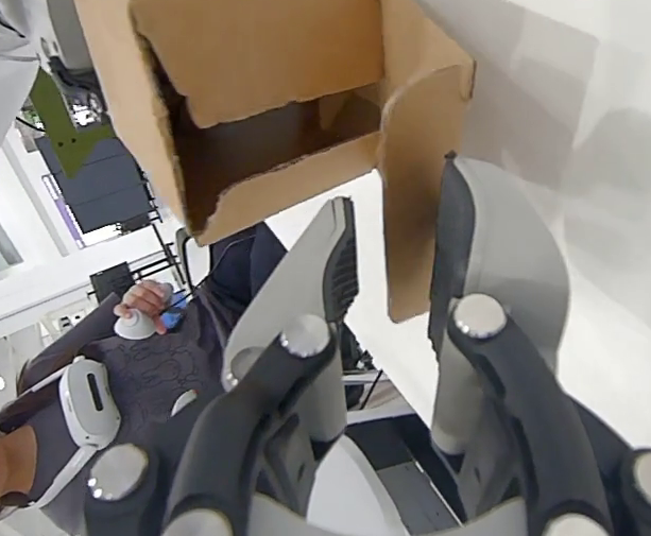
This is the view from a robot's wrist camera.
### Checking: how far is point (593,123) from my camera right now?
About 0.117 meters.

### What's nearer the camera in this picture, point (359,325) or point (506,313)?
Point (506,313).

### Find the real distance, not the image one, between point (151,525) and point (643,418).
About 0.149 meters.

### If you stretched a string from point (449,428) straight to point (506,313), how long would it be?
About 0.024 meters.

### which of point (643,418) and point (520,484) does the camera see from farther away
Point (643,418).

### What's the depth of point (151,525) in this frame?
About 0.073 meters.

